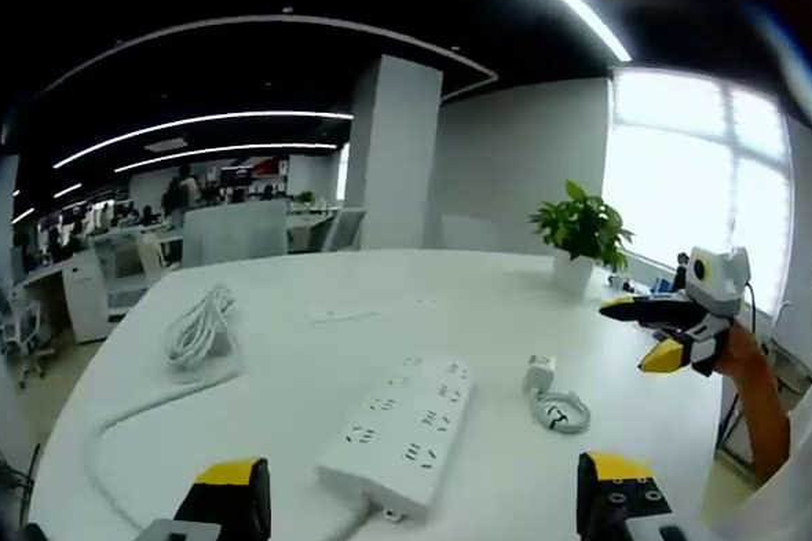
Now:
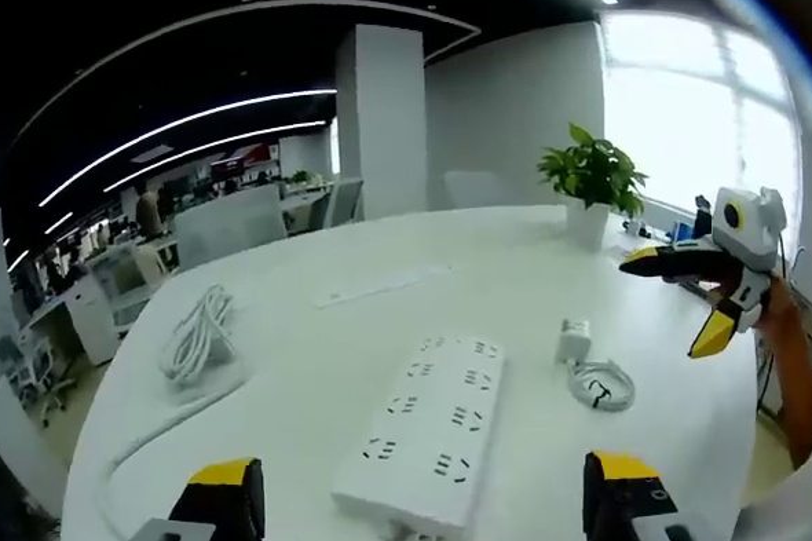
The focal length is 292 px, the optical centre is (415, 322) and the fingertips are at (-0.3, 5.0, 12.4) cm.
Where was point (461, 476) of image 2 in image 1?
[428, 463]
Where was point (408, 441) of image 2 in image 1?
[385, 432]
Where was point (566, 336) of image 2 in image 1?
[532, 368]
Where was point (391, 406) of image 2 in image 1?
[372, 404]
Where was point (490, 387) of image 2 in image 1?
[459, 400]
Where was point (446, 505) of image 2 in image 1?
[413, 486]
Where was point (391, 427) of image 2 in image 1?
[371, 420]
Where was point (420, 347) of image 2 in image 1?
[401, 363]
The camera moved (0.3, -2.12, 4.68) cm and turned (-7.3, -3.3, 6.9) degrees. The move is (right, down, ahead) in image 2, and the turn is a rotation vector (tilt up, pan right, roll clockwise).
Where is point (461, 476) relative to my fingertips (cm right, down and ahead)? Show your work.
Match in image 1: (428, 463)
Lens distortion: too large to triangulate
Estimated depth ≈ 16.9 cm
Right of the camera ≈ 3.0 cm
Down from the camera ≈ 10.0 cm
From the fingertips = (right, down, depth) - fingertips = (3.0, 10.0, 16.9) - (-0.3, 5.0, 12.4) = (3.3, 5.0, 4.5) cm
Is that point where the fingertips would close? no
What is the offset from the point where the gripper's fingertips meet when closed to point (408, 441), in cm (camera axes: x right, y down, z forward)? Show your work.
Match in image 1: (385, 432)
Lens distortion: small
Without the rotation = (385, 432) rotated by (7.3, 3.3, -6.9) degrees = (413, 393)
Disparity in y = 393 - 441 = -48 px
Pixels from centre = 393 - 322 = 71 px
Depth = (focal length × move down - pixels from centre × move ahead) / disparity = (292 × (-2.12) - 71 × 4.68) / (-48) = (-619.04 - 332.28) / (-48) = -951.32 / (-48) = 19.8 cm
Right of the camera ≈ -0.5 cm
Down from the camera ≈ 8.6 cm
From the fingertips = (right, down, depth) - fingertips = (-0.5, 8.6, 19.8) - (-0.3, 5.0, 12.4) = (-0.2, 3.6, 7.4) cm
Is that point where the fingertips would close? no
